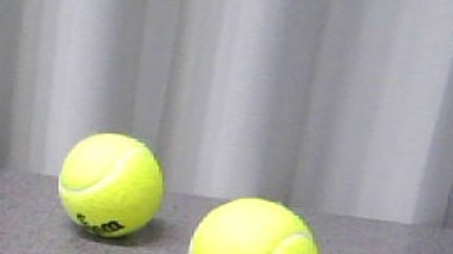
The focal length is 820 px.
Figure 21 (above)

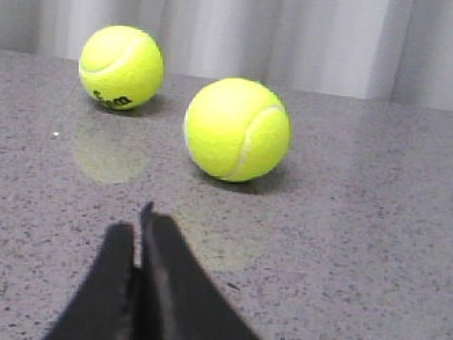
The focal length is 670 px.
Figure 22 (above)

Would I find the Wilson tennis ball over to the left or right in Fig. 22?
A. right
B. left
B
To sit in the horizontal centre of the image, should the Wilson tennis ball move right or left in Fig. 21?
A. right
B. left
A
